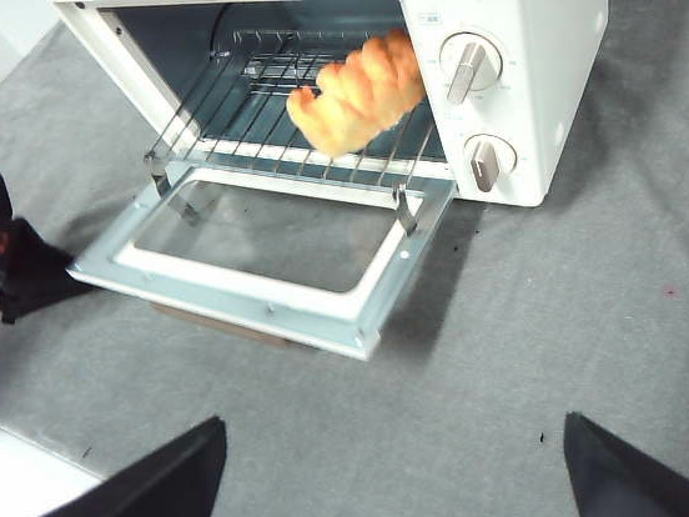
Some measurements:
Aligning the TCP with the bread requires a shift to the left.
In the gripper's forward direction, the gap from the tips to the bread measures 11.9 inches.
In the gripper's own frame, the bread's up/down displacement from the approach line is 2.5 inches up.
